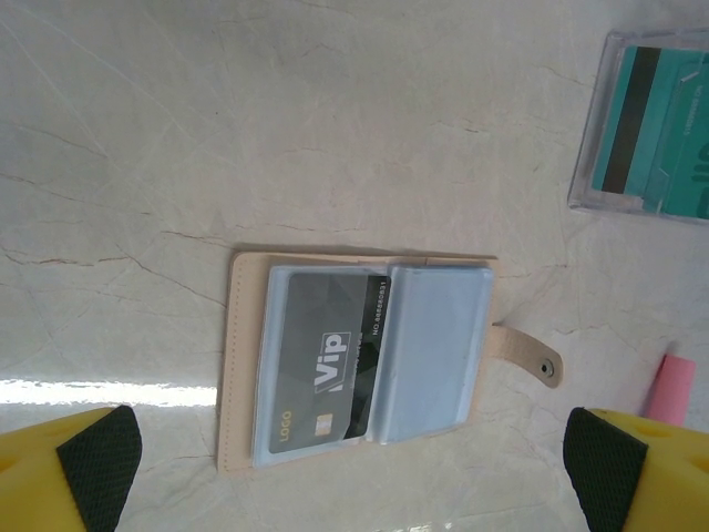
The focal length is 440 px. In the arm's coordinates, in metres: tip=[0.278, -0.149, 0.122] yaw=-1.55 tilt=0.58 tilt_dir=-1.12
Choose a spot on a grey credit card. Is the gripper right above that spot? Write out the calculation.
Grey credit card: at (334, 309)
Spot straight below the gripper: (218, 304)
Error right in the picture ≈ 0.049 m
Error up in the picture ≈ -0.008 m
Picture right, in the arm's axes = (cos(yaw), sin(yaw)) = (cos(-1.55), sin(-1.55)) = (0.021, -1.000)
Picture up, in the arm's axes = (-sin(yaw), cos(yaw)) = (1.000, 0.021)
Move = error right * picture right + error up * picture up = 0.049 * (0.021, -1.000) + (-0.008) * (1.000, 0.021) = (-0.007, -0.049) m
Target = tip + move = (0.278, -0.149) + (-0.007, -0.049) = (0.271, -0.198) m
Distance to move = sqrt((-0.007)^2 + (-0.049)^2) = 0.049 m
Lined up (within 0.02 m)? 0.049 >= 0.02, so no
